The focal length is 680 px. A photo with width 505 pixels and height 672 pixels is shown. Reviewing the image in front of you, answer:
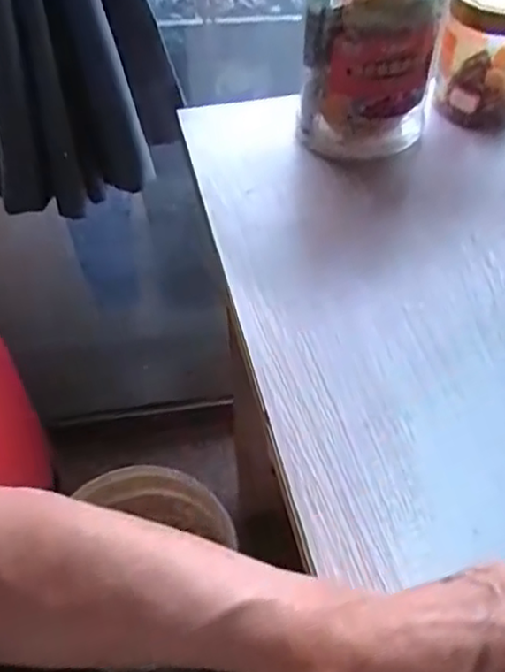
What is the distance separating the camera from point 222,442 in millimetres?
1336

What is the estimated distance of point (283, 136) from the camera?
0.645 metres

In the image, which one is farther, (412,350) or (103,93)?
(103,93)

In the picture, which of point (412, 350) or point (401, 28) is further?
point (401, 28)

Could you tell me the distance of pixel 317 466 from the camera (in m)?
0.412

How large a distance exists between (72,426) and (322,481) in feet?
3.244

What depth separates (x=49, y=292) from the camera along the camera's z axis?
122.7 cm

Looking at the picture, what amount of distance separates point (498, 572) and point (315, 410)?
0.170m

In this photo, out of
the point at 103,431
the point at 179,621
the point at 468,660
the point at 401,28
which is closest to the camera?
the point at 468,660

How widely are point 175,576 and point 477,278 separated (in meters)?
0.321

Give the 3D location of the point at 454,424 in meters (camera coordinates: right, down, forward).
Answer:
(0.128, 0.056, 0.426)

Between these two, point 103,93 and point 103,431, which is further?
point 103,431

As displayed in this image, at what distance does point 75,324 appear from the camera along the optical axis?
4.351 ft

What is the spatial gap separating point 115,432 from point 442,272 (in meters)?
0.940

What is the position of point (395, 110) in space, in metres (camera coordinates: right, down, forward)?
(0.121, -0.190, 0.590)

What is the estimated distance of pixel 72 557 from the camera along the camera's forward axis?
0.328 meters

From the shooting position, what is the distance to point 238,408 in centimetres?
132.1

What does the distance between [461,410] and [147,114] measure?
495 millimetres

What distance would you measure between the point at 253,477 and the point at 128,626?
101.8 cm

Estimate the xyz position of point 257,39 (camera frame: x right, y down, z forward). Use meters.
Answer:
(0.010, -0.452, 1.090)

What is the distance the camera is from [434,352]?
0.467 m

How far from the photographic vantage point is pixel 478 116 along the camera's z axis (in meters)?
0.638

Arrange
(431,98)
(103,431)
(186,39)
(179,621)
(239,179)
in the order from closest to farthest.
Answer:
(179,621) < (239,179) < (431,98) < (186,39) < (103,431)
